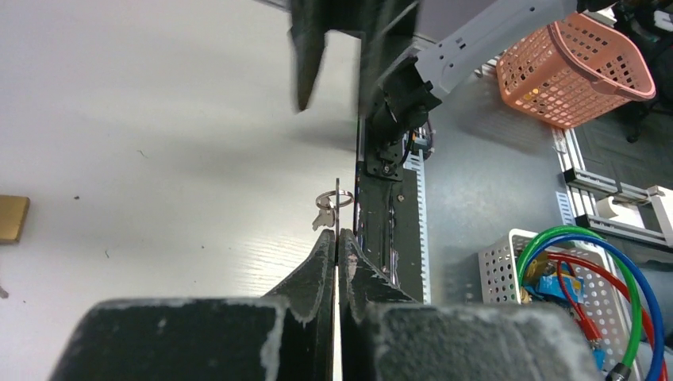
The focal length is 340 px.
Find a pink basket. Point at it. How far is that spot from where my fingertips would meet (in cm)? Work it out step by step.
Where the fingertips would meet: at (337, 234), depth ≈ 14.9 cm
Pink basket: at (573, 71), depth ≈ 67.0 cm
Ahead = object depth − fingertip depth = 67.0 − 14.9 = 52.1 cm
Right of the fingertips ≈ 45.9 cm
Down from the fingertips ≈ -25.5 cm
Straight-line distance = √(ahead² + right² + down²) = √(52.1² + 45.9² + (-25.5)²) = 74.0 cm
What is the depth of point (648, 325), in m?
0.522
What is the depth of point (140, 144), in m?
0.460
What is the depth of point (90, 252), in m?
0.390
